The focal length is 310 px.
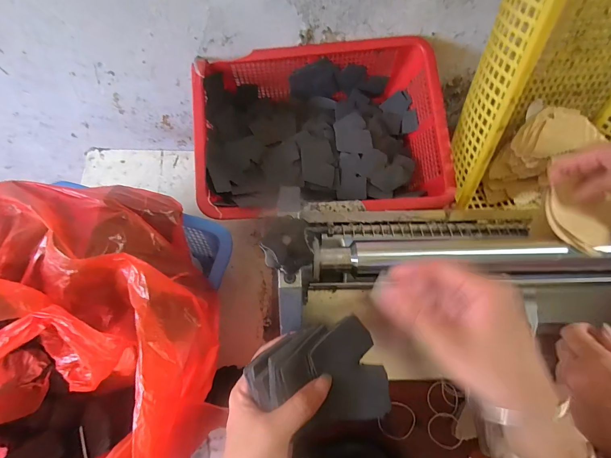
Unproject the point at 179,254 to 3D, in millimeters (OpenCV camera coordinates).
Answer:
(-159, 32, 392)

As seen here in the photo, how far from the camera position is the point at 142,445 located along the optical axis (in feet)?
0.89

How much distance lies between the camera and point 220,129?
20.90 inches

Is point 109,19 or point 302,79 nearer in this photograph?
point 109,19

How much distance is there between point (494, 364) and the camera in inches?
7.78

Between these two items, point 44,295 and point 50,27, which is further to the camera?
point 50,27

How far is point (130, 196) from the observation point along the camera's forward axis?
0.38 meters

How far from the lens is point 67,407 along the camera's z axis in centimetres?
37.7

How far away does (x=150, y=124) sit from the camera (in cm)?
68.6

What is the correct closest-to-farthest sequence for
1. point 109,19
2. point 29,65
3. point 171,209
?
point 171,209, point 109,19, point 29,65

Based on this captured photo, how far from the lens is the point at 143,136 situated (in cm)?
73.6

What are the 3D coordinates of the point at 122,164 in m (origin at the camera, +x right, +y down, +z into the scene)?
(-0.366, -0.129, 0.622)

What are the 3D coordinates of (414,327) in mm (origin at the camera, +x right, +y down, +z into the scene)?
(76, 69, 217)

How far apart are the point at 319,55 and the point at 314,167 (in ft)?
0.62

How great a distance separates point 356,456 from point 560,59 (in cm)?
66.3

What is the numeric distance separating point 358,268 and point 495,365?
0.16 metres

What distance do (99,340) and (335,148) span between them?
43.4 cm

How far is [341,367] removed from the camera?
0.26 meters

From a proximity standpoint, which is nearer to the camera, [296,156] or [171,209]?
[171,209]

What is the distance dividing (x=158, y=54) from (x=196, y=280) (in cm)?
38.6

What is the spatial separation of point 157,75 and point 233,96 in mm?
137

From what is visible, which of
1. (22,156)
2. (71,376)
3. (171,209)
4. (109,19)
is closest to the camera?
(71,376)

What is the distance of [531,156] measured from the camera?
0.53m
